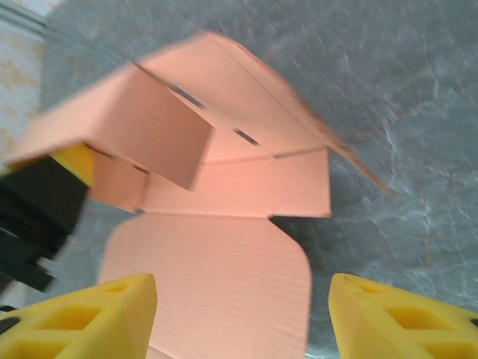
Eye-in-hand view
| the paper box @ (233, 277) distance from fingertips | 9cm. |
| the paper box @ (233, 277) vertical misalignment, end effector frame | Down by 6cm. |
